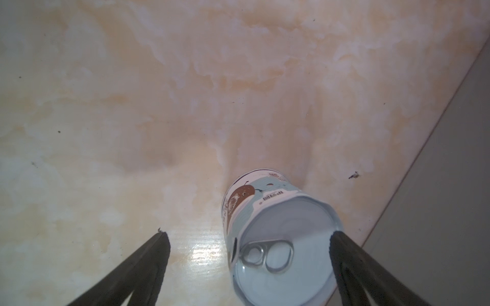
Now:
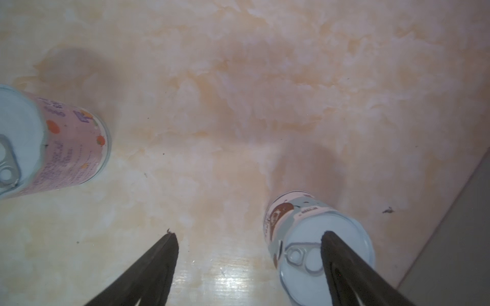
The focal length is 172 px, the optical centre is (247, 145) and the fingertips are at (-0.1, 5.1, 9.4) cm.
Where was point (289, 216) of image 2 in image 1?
[248, 204]
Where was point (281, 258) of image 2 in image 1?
[235, 260]
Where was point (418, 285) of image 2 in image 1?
[380, 245]
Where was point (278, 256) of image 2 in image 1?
[232, 257]
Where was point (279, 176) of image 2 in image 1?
[233, 149]
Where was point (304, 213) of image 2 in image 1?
[267, 200]
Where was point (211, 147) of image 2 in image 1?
[135, 117]
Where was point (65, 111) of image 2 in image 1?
out of view
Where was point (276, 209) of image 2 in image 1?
[235, 193]
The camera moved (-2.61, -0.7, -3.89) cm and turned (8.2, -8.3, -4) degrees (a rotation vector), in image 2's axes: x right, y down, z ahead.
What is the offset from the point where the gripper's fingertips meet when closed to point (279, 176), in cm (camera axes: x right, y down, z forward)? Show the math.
Same point in image 1: (233, 149)
Lens distortion: small
Without the rotation = (233, 149) rotated by (-8.2, 8.3, 4) degrees = (257, 174)
Disparity in x = 257 - 279 = -22 px
Pixels from centre = 257 - 247 = 10 px
Depth = (focal length · move right - pixels from centre · move ahead) / disparity = (172 · (-2.61) - 10 · (-3.89)) / (-22) = (-448.92 - (-38.9)) / (-22) = -410.02 / (-22) = 18.6 cm
Right of the camera ≈ 3.4 cm
Down from the camera ≈ 3.1 cm
Offset = (right, down, depth) - fingertips = (3.4, 3.1, 18.6) - (-0.1, 5.1, 9.4) = (3.5, -2.0, 9.2) cm
Is that point where the fingertips would close? no
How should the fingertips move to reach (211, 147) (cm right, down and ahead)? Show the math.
Same point in image 1: (135, 117)
Lens distortion: small
Without the rotation = (135, 117) rotated by (-8.2, 8.3, 4) degrees = (170, 137)
Disparity in x = 170 - 211 = -41 px
Pixels from centre = 170 - 247 = -77 px
Depth = (focal length · move right - pixels from centre · move ahead) / disparity = (172 · (-2.61) - (-77) · (-3.89)) / (-41) = (-448.92 - 299.53) / (-41) = -748.45 / (-41) = 18.3 cm
Right of the camera = (x - centre x) · depth / focal length = (211 - 247) · 18.3 / 172 = -3.8 cm
Down from the camera = (y - centre y) · depth / focal length = (147 - 145) · 18.3 / 172 = 0.2 cm
Offset = (right, down, depth) - fingertips = (-3.8, 0.2, 18.3) - (-0.1, 5.1, 9.4) = (-3.7, -4.9, 8.9) cm
Is that point where the fingertips would close? no
